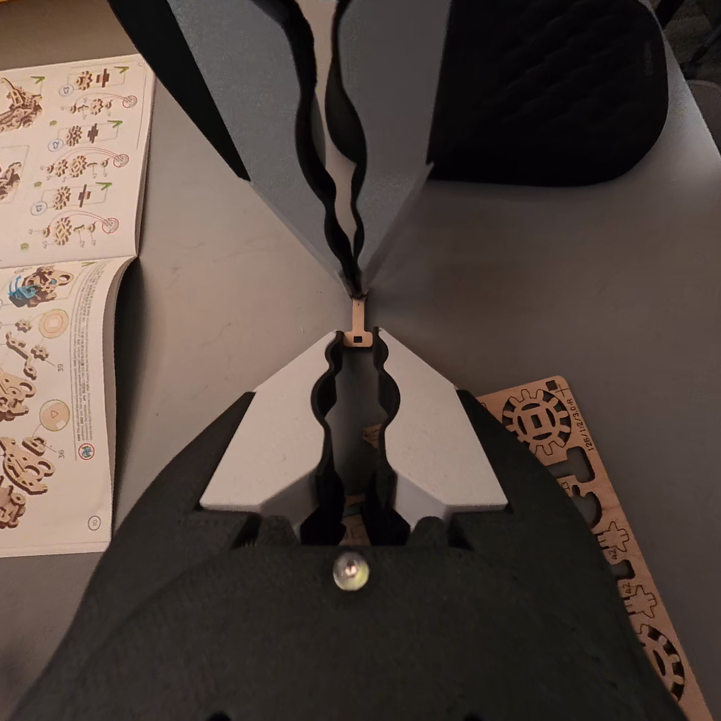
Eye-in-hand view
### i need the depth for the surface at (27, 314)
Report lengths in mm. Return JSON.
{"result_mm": 151}

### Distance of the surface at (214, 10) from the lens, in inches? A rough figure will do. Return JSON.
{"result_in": 3}

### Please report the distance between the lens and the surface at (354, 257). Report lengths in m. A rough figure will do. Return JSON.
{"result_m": 0.13}

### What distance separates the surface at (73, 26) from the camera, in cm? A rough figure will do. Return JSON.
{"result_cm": 22}

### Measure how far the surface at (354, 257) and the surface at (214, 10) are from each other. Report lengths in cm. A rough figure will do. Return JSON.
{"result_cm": 7}

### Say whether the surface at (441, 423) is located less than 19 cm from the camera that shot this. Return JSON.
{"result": true}

